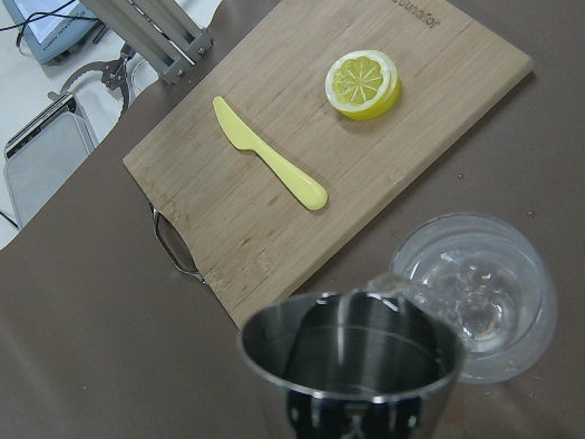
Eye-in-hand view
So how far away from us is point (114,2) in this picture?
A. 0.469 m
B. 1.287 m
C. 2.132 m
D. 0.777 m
A

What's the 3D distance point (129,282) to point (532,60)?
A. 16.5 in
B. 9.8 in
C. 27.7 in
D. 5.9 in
A

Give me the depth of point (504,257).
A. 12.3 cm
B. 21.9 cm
B

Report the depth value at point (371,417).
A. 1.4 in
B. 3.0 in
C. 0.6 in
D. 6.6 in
D

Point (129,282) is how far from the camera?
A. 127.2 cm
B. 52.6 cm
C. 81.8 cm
B

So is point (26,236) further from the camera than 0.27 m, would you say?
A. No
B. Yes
B

